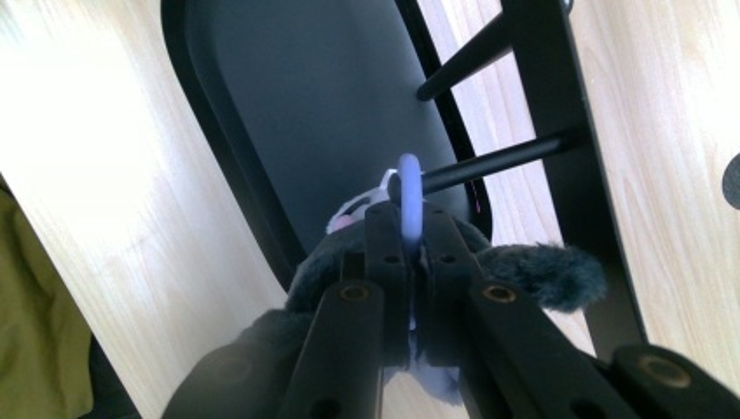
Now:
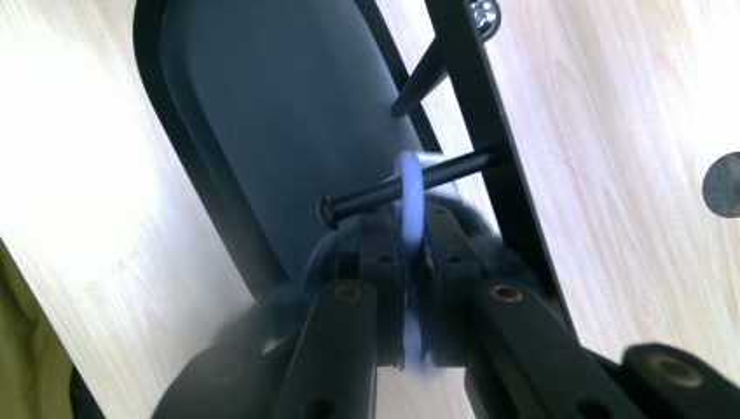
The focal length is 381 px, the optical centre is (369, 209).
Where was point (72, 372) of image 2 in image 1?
[91, 344]
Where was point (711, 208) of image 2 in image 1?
[729, 201]
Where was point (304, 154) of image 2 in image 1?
[328, 135]
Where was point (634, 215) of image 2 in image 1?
[652, 206]
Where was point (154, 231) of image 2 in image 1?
[176, 208]
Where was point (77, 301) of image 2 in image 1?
[98, 276]
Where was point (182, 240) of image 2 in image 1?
[203, 218]
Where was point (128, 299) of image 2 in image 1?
[148, 275]
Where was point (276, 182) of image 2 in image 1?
[299, 163]
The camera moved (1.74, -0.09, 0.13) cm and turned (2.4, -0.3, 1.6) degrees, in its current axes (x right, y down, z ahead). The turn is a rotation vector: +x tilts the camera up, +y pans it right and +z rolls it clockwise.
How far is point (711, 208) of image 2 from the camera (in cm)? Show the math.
In image 1: (729, 201)
Lens distortion: small
Corrected for the turn = (729, 201) rotated by (-2.4, 0.3, -1.6) degrees = (732, 207)
Shift in x = 732 - 711 = 21 px
Pixels from centre = 732 - 369 = 363 px
Depth = (focal length × move right - pixels from centre × move ahead) / shift = (381 × 1.74 - 363 × 0.13) / 21 = (662.94 - 47.19) / 21 = 615.75 / 21 = 29.3 cm
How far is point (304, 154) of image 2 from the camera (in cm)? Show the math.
In image 1: (328, 135)
Lens distortion: small
Corrected for the turn = (328, 135) rotated by (-2.4, 0.3, -1.6) degrees = (328, 153)
Shift in x = 328 - 304 = 24 px
Pixels from centre = 328 - 369 = -41 px
Depth = (focal length × move right - pixels from centre × move ahead) / shift = (381 × 1.74 - (-41) × 0.13) / 24 = (662.94 - (-5.33)) / 24 = 668.27 / 24 = 27.8 cm
